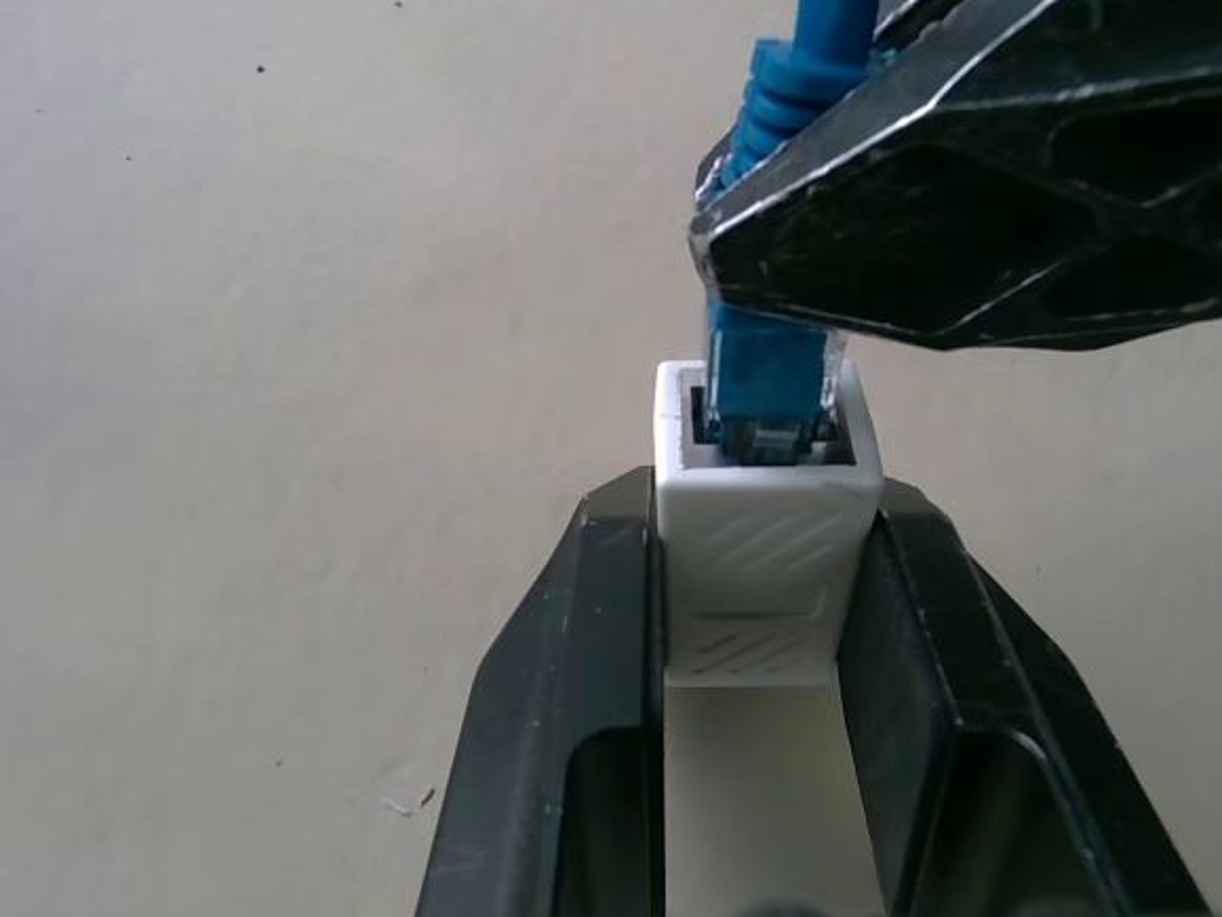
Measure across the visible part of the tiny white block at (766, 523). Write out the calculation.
Physical span ≈ 2.0 cm
Endpoints: (658, 523), (871, 523)
Span in the image = 871 - 658 = 213 px
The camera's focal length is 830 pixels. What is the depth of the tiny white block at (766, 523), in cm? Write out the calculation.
Depth = focal length * physical span / span in the image = 830 * 2.0 / 213 = 7.8 cm
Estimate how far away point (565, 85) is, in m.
0.15
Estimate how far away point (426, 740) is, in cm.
9.6
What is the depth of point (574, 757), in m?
0.06
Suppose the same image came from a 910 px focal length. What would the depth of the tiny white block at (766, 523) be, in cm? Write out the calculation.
Depth = focal length * physical span / span in the image = 910 * 2.0 / 213 = 8.5 cm
